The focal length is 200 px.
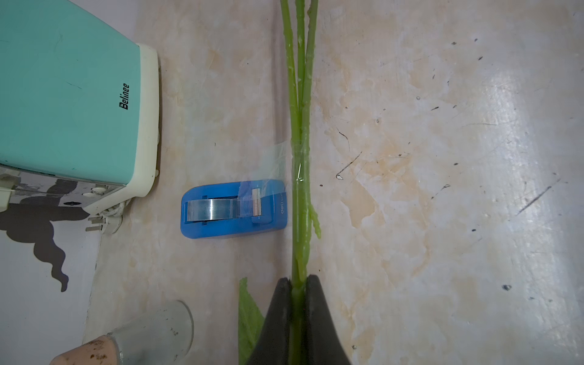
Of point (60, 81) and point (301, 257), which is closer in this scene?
point (301, 257)

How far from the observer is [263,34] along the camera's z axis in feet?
0.98

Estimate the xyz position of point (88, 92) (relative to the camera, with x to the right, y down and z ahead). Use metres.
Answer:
(-0.283, -0.106, 0.280)

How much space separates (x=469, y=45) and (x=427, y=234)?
164 mm

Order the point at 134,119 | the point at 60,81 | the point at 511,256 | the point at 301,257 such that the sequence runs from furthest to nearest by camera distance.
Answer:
the point at 134,119
the point at 60,81
the point at 511,256
the point at 301,257

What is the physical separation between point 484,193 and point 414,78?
0.11 m

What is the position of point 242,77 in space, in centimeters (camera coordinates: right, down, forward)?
(-7.7, -13.5, 30.2)

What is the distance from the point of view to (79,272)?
1.289ft

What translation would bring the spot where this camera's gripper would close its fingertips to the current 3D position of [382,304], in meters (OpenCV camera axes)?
(0.077, 0.056, 0.084)

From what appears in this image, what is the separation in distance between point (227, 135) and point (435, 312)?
0.29m

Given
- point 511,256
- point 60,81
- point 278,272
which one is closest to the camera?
point 511,256

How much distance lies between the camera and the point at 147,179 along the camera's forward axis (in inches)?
12.54

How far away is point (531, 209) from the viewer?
0.15m

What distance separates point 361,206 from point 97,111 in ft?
1.21

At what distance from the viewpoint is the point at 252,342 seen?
21.7 cm

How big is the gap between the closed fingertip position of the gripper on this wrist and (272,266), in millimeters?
143

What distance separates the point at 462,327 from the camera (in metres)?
0.15

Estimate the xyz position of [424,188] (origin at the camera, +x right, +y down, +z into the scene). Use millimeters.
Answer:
(115, 11, 180)

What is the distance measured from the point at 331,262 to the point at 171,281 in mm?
240

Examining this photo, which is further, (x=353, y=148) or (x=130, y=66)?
(x=130, y=66)

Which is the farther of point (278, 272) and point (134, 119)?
point (134, 119)

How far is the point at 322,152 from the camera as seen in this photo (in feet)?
0.74

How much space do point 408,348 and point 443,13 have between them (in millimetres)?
286

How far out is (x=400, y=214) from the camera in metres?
0.18

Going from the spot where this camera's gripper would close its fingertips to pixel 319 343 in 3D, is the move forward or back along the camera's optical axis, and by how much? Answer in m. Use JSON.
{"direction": "back", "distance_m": 0.034}

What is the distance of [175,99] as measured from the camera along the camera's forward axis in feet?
1.20

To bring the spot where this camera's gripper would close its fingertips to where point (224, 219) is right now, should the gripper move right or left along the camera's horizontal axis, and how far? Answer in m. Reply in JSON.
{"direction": "left", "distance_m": 0.073}
